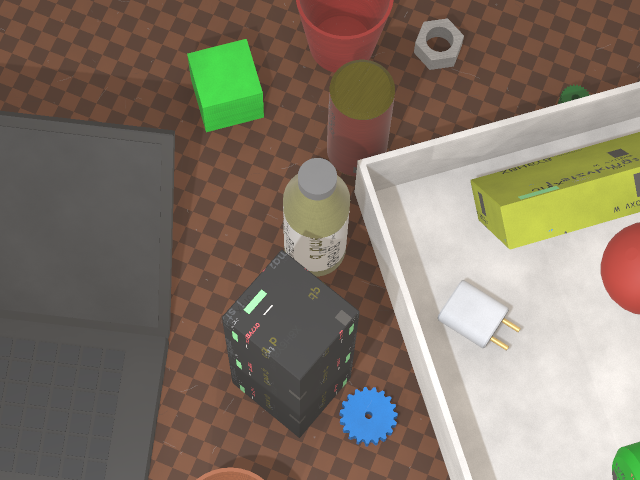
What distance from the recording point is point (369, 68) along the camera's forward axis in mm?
1263

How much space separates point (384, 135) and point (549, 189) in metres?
0.145

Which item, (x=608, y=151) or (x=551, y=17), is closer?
(x=608, y=151)

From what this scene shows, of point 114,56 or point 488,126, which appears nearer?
point 488,126

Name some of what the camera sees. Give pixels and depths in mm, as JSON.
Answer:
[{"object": "box", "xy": [290, 342], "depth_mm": 1118}, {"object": "cup", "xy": [342, 24], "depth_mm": 1420}]

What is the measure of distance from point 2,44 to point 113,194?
263mm

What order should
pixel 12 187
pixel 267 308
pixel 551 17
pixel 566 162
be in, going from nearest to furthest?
1. pixel 267 308
2. pixel 12 187
3. pixel 566 162
4. pixel 551 17

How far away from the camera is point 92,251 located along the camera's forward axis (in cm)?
126.6

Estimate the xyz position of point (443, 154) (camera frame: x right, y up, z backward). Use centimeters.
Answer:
(10.5, 7.3, -133.4)

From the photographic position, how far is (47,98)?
139.7cm

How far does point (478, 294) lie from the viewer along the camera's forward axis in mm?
1319

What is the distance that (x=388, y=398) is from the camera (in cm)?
130.1

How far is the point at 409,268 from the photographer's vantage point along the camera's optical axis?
1346 mm

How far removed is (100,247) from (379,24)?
0.301m

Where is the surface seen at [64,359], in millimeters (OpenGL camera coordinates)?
(-213, -100, -1306)

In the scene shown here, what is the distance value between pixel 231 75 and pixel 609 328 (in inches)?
15.33

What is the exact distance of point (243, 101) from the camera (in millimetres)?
1349

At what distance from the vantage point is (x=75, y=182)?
122.6 cm
